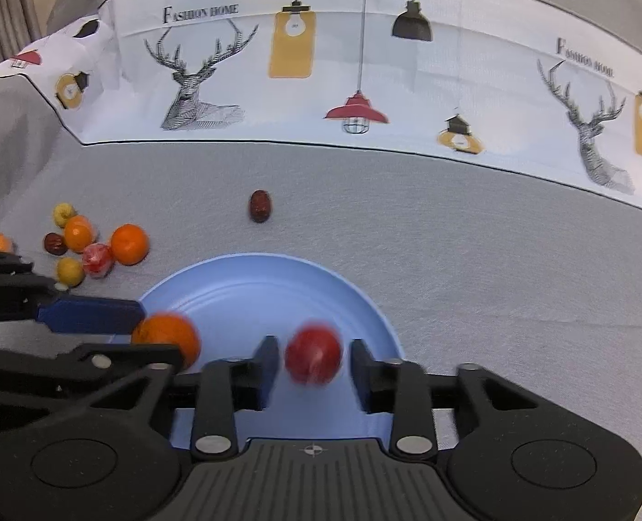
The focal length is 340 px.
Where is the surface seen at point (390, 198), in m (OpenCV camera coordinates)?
(0.069, -0.062, 0.332)

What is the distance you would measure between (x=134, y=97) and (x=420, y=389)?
0.597 m

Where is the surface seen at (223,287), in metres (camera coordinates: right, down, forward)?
(-0.074, 0.021, 0.251)

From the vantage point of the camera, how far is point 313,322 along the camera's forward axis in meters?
0.239

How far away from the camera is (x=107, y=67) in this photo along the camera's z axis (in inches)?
17.29

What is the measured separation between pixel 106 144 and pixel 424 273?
46.3cm

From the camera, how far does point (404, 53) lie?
40.2 centimetres

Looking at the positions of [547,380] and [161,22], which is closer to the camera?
[547,380]

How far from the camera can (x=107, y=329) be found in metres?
0.146

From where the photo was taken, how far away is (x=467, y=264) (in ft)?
0.920

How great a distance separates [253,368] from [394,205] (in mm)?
259

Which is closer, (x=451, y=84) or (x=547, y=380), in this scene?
(x=547, y=380)

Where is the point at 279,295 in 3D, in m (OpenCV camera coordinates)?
(-0.031, 0.026, 0.250)

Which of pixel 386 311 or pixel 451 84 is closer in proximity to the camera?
pixel 386 311

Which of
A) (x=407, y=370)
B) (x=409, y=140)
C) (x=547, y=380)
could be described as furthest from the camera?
(x=409, y=140)

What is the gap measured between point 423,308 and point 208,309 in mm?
162

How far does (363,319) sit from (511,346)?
0.122 m

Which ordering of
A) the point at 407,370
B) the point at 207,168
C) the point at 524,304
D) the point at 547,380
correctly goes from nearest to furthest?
1. the point at 407,370
2. the point at 547,380
3. the point at 524,304
4. the point at 207,168

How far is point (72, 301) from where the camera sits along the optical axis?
0.409ft

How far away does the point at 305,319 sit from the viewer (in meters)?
0.240

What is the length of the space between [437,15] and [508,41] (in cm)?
11.4

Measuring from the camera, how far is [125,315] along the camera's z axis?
0.505 feet

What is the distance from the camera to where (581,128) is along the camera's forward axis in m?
0.389
